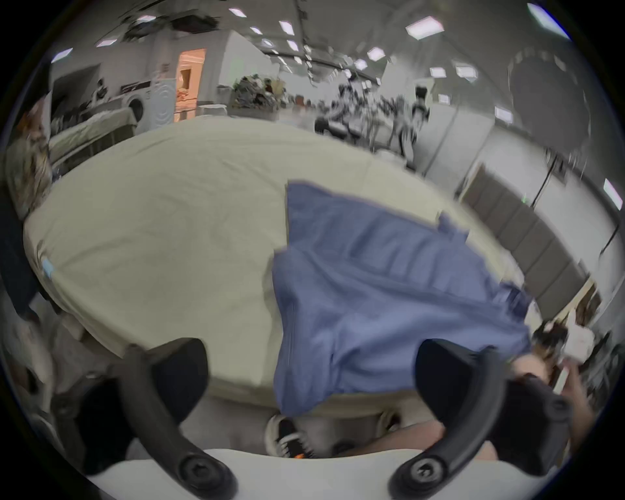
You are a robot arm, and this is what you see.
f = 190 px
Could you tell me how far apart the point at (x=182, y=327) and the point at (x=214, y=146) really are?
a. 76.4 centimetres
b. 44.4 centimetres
b
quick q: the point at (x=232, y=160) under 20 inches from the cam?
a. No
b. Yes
b
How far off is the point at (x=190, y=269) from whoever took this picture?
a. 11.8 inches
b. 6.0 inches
b
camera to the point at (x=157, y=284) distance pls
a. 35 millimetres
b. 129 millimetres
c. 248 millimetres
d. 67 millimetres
b
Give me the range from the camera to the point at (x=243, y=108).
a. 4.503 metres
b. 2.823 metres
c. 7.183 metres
a
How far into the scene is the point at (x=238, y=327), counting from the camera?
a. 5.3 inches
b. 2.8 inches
a
